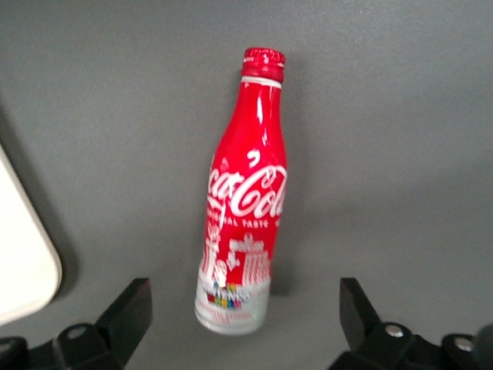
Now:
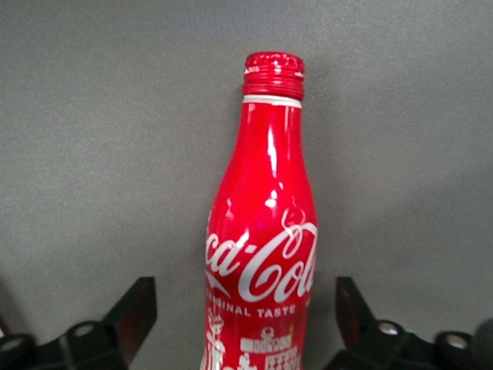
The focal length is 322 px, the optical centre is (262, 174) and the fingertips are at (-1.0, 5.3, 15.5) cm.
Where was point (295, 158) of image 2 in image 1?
[275, 121]
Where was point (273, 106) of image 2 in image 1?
[261, 85]
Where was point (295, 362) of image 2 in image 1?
[266, 264]
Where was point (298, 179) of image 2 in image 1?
[276, 136]
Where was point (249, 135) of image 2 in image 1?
[244, 103]
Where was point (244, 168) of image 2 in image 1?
[240, 126]
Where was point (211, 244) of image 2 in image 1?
[213, 177]
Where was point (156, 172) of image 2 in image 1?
[172, 130]
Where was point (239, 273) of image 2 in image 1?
[232, 196]
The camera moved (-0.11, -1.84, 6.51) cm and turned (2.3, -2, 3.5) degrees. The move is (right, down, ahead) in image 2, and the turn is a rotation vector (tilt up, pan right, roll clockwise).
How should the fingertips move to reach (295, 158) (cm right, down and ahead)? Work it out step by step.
Same point in image 1: (275, 121)
Lens distortion: small
Corrected for the turn = (275, 121) rotated by (-2.3, 2, -3.5) degrees = (283, 133)
Parallax in y = 133 - 158 = -25 px
Pixels from centre = 133 - 174 = -41 px
Depth = (focal length * move down - pixels from centre * move ahead) / parallax = (322 * (-1.84) - (-41) * 6.51) / (-25) = (-592.48 - (-266.91)) / (-25) = -325.57 / (-25) = 13.0 cm
Right of the camera = (x - centre x) * depth / focal length = (295 - 262) * 13.0 / 322 = 1.3 cm
Down from the camera = (y - centre y) * depth / focal length = (158 - 174) * 13.0 / 322 = -0.6 cm
Offset = (right, down, depth) - fingertips = (1.3, -0.6, 13.0) - (-1.0, 5.3, 15.5) = (2.3, -5.9, -2.5) cm
Between the fingers? no
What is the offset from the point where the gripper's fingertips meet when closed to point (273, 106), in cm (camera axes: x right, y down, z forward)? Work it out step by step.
Same point in image 1: (261, 85)
Lens distortion: small
Corrected for the turn = (261, 85) rotated by (-2.3, 2, -3.5) degrees = (267, 99)
Parallax in y = 99 - 106 = -7 px, too small to triangulate
Depth: about 13.5 cm
Right of the camera = (x - centre x) * depth / focal length = (273 - 262) * 13.5 / 322 = 0.5 cm
Down from the camera = (y - centre y) * depth / focal length = (106 - 174) * 13.5 / 322 = -2.9 cm
Offset = (right, down, depth) - fingertips = (0.5, -2.9, 13.5) - (-1.0, 5.3, 15.5) = (1.5, -8.2, -2.0) cm
Between the fingers? no
